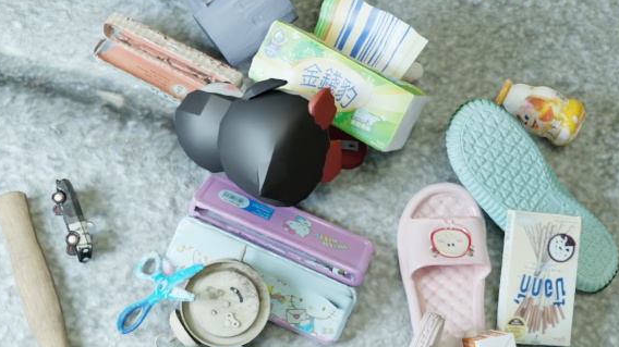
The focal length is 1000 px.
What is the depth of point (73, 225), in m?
1.083
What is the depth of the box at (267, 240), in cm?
111.3
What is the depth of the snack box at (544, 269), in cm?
113.3
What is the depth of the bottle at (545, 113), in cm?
125.6
